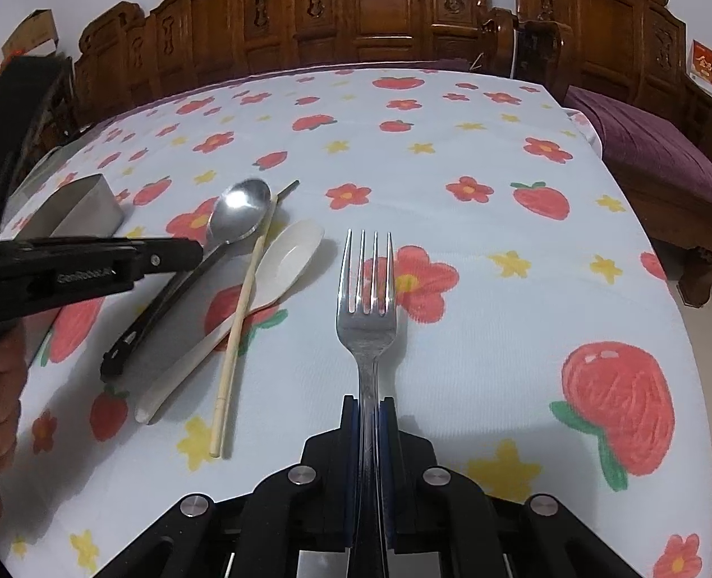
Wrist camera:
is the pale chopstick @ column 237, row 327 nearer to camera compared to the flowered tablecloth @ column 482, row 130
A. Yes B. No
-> A.
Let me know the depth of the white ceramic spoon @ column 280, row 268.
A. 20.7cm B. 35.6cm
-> A.
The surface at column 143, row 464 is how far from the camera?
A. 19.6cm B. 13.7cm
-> B.
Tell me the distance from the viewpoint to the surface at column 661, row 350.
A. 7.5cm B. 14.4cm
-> B.
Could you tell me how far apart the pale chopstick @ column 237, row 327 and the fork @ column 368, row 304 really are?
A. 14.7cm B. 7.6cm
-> B.
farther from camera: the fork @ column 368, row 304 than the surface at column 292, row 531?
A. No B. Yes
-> B.
